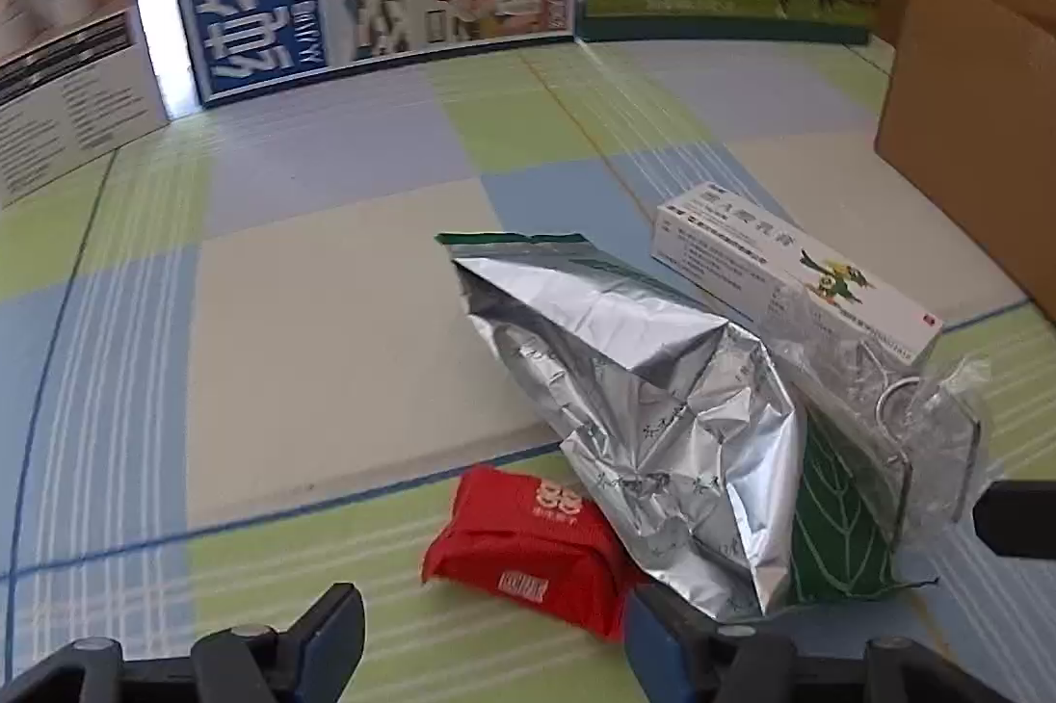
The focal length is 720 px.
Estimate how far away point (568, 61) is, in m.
0.46
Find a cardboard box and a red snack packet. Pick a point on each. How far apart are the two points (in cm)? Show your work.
Cardboard box: pixel (732, 247), depth ≈ 27.1 cm
Red snack packet: pixel (523, 539), depth ≈ 19.8 cm
Difference across the image ≈ 13.4 cm
Depth difference = 27.1 - 19.8 = 7.3 cm
Total distance = sqrt(difference across the image^2 + depth difference^2) = sqrt(13.4^2 + 7.3^2) = 15.3 cm
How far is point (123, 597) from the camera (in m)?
0.21
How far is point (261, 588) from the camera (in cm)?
21.0
